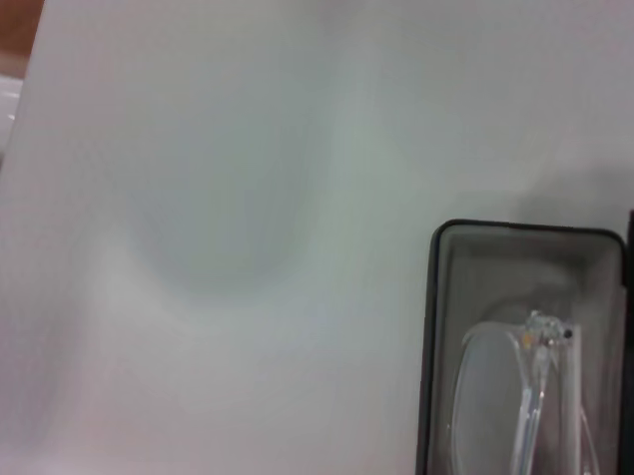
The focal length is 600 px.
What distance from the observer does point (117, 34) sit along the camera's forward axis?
229 millimetres

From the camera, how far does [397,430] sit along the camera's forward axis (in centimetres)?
22.0

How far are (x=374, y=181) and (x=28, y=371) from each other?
144mm

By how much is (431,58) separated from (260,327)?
120 millimetres

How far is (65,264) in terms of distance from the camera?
0.223 metres

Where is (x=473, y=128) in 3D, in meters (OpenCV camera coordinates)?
(0.059, -0.041, 0.228)

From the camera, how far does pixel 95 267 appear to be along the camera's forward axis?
0.732ft

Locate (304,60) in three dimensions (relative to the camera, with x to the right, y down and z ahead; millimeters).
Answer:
(-5, -67, 229)

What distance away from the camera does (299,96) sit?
0.228 meters

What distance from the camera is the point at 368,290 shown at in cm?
22.2

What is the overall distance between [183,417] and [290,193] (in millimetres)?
90

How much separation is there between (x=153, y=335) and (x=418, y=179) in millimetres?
114

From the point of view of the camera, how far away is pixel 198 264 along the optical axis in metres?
0.223

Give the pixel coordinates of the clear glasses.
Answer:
[497,388]

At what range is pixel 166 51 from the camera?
22.9 centimetres

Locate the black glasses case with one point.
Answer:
(434, 347)
